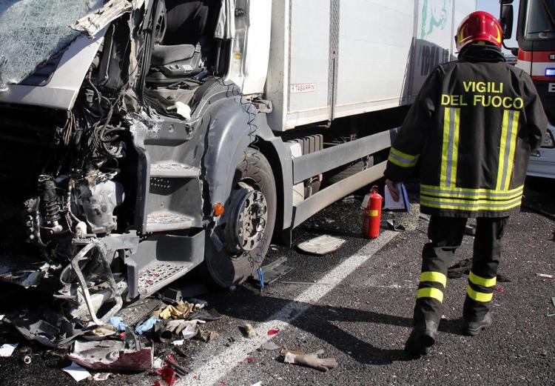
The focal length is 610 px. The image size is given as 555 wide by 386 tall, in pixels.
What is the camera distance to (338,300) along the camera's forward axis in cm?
423

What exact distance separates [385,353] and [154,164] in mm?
1696

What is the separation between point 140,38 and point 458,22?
25.1 ft

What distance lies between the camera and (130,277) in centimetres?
316

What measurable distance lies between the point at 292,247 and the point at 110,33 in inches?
110

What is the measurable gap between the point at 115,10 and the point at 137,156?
751 millimetres

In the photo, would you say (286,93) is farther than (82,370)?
Yes

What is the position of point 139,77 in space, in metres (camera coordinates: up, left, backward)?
(0.64, 0.76, -3.38)

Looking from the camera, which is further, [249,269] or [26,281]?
[249,269]

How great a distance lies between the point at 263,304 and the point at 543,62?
521 centimetres

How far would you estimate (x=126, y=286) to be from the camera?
3.17 m

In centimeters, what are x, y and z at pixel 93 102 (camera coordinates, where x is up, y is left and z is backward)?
(46, 94, -314)

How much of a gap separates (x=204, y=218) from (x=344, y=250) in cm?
203

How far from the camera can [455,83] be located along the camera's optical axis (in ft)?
11.5

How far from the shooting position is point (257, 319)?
3883 millimetres

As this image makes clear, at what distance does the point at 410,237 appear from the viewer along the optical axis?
5.88m

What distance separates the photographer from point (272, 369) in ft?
10.8

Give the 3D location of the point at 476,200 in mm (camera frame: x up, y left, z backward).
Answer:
(-42, -1139, -3510)

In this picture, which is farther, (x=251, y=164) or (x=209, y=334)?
(x=251, y=164)

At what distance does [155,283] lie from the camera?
3.40 m

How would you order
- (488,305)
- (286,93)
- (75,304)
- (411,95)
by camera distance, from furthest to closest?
(411,95), (286,93), (488,305), (75,304)

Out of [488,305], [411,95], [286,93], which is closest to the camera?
[488,305]

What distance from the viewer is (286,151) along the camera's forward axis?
15.4 feet
